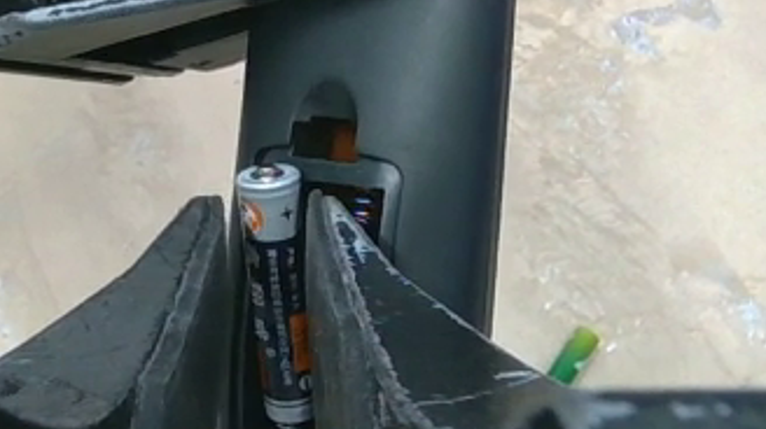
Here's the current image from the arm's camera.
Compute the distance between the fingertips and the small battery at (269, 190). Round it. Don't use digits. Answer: One centimetre.
